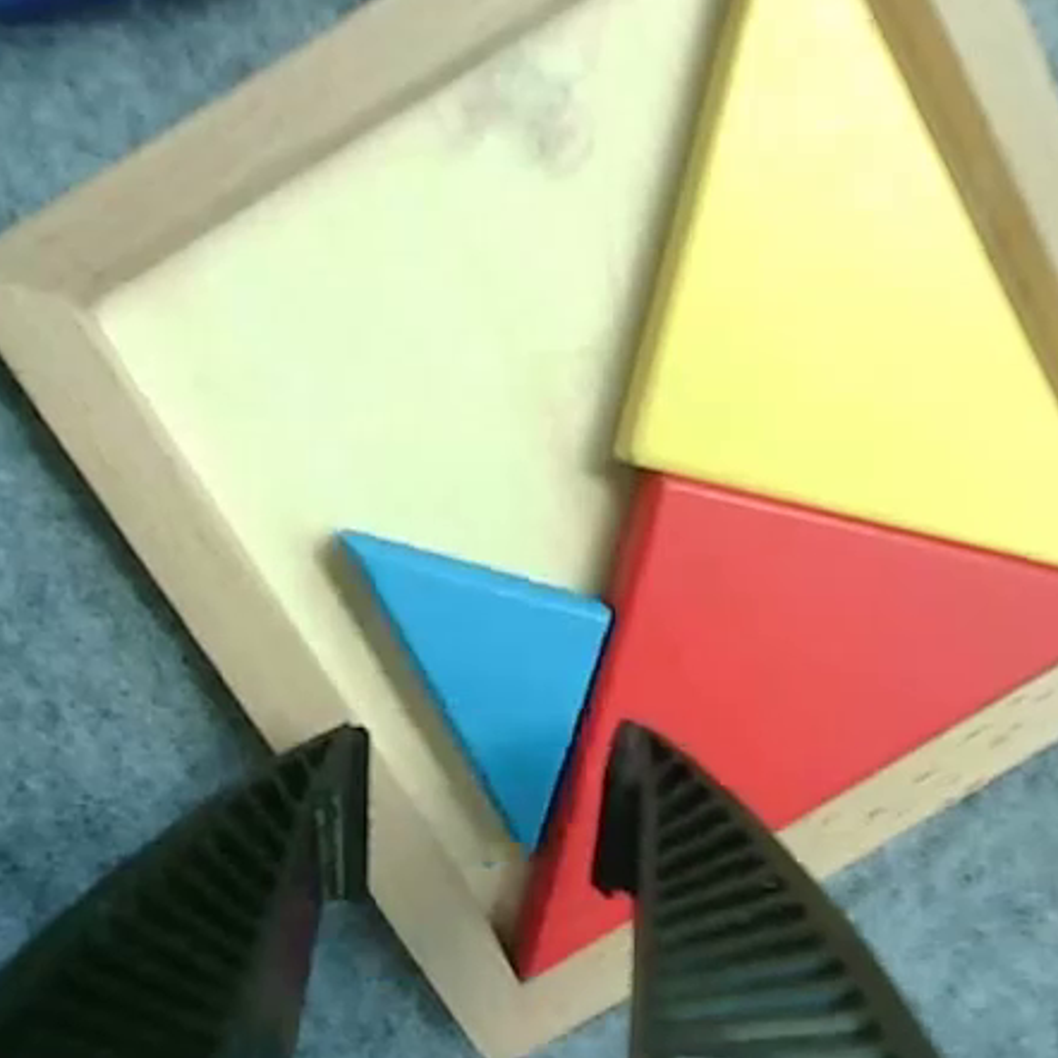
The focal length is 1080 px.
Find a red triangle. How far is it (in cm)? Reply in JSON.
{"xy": [822, 676], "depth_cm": 13.4}
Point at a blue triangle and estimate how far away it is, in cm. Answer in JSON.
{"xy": [487, 664], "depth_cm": 13.3}
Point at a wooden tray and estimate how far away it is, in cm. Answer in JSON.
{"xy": [211, 582], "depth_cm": 13.0}
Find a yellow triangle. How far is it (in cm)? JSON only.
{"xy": [870, 317], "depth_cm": 12.7}
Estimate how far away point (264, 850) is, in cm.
10.3
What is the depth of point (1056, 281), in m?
0.126
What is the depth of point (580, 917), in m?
0.139
